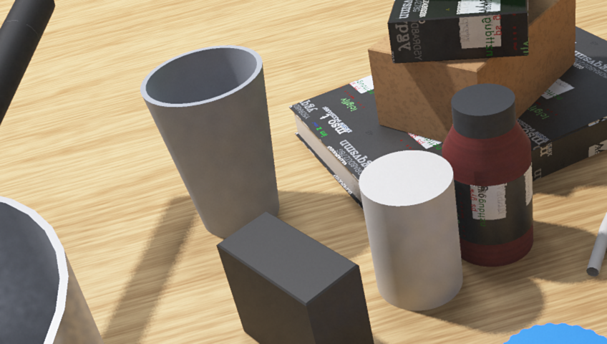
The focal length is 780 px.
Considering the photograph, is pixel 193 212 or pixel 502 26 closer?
pixel 502 26

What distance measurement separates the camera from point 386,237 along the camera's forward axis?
1.219 ft

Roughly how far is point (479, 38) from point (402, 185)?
4.26 inches

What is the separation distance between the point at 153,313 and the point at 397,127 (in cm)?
18.5

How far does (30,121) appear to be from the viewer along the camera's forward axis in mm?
648

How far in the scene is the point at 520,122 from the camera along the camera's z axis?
0.47 metres

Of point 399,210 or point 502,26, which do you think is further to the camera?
point 502,26

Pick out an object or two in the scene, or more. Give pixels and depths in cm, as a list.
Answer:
- cup [217,132]: 41.9 cm
- box [293,287]: 33.6 cm
- cylinder [412,228]: 36.3 cm
- bottle [490,175]: 37.6 cm

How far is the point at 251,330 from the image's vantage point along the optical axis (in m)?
0.39

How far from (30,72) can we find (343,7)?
0.976 ft

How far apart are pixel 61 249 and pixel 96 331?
0.128ft

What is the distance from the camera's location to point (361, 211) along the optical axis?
467mm

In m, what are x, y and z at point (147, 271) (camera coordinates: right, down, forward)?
(-0.091, 0.058, 0.458)

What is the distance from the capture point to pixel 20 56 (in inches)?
16.79

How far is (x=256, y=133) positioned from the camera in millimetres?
434

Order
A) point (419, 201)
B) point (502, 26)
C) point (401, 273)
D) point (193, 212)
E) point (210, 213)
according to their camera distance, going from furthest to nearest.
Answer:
point (193, 212), point (210, 213), point (502, 26), point (401, 273), point (419, 201)

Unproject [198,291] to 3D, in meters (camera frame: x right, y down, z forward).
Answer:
(-0.058, 0.066, 0.436)

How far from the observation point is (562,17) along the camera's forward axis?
484mm
